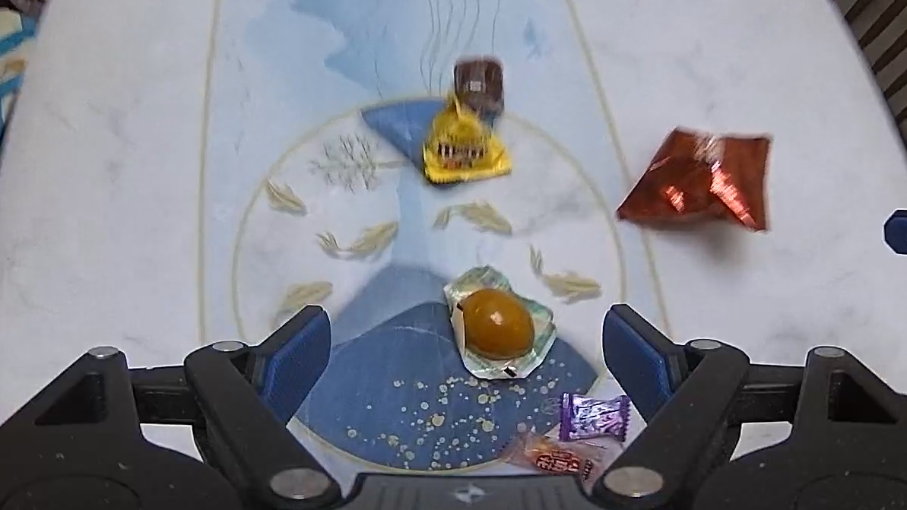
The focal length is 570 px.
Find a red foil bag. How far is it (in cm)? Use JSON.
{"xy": [702, 182], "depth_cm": 33.0}
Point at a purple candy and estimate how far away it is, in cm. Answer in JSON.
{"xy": [594, 417], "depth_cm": 31.5}
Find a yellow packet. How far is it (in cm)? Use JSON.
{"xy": [463, 147], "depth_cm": 35.9}
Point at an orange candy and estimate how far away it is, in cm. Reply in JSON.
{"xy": [553, 456], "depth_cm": 30.4}
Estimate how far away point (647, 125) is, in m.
0.41
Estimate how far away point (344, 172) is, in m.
0.37
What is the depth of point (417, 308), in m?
0.34
